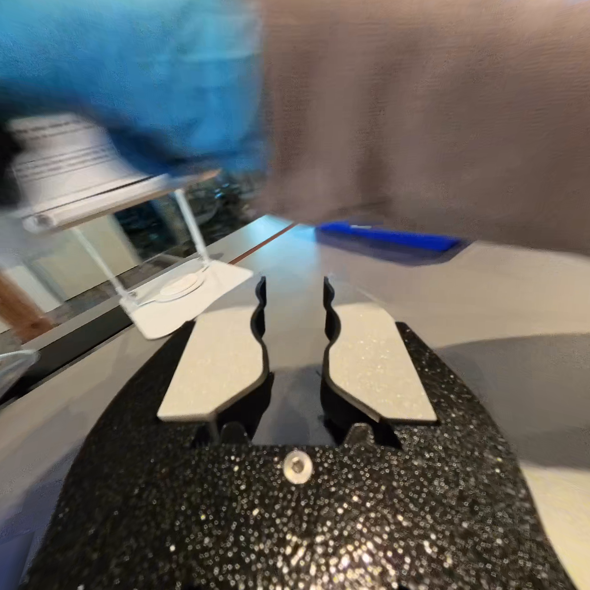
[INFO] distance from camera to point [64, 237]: 2828 mm
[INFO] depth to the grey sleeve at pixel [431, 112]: 69 mm
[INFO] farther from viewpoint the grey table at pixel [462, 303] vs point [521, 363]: The grey table at pixel [462, 303]
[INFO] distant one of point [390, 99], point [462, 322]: Point [462, 322]
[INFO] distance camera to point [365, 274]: 307 mm
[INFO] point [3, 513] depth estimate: 174 mm
